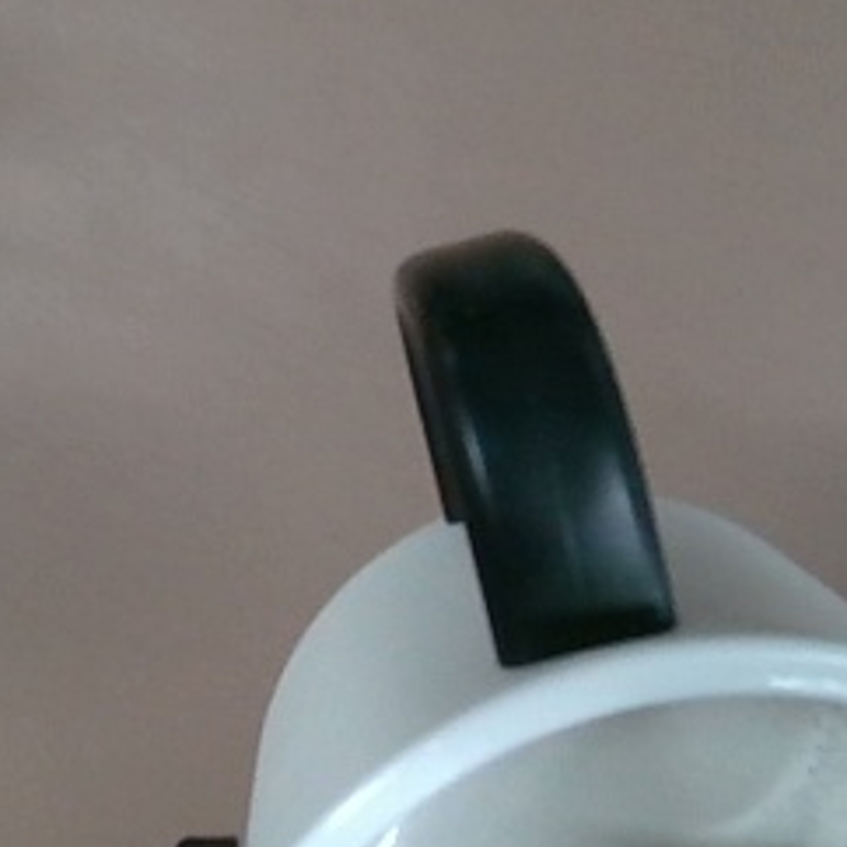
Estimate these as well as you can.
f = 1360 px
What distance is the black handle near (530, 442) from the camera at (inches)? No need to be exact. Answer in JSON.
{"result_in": 4}
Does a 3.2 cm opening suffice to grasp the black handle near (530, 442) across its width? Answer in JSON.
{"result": true}
